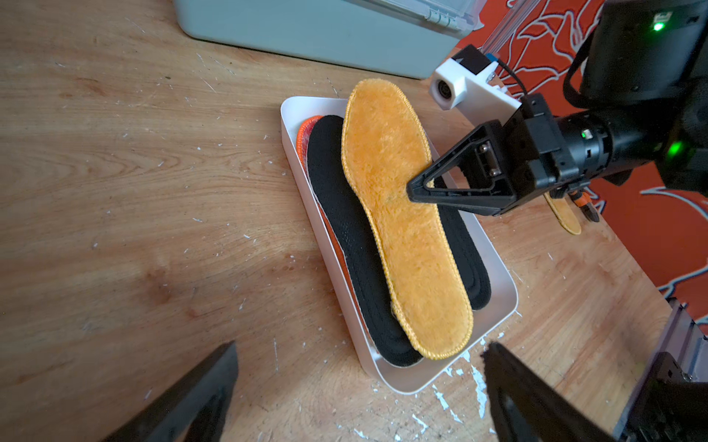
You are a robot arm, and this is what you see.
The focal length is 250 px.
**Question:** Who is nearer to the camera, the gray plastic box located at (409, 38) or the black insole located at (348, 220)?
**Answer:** the black insole

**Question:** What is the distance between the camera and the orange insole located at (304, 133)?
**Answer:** 25.6 centimetres

